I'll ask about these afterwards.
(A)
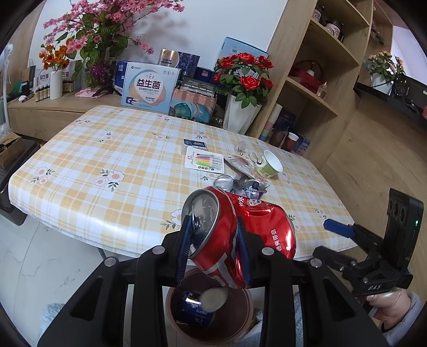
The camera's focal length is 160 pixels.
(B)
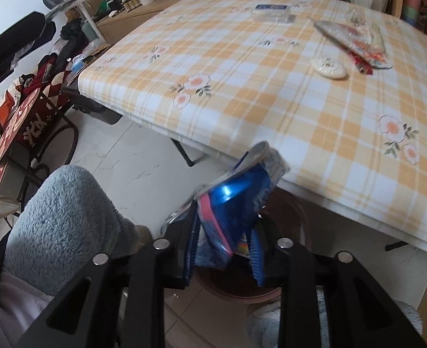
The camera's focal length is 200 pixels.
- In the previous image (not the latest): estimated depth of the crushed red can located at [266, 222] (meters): 0.140
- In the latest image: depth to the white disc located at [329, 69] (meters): 0.203
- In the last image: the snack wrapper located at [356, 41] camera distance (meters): 0.217
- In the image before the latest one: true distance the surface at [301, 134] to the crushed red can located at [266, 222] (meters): 1.047
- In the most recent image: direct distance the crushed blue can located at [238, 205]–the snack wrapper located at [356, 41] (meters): 0.350
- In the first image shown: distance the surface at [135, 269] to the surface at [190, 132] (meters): 0.582
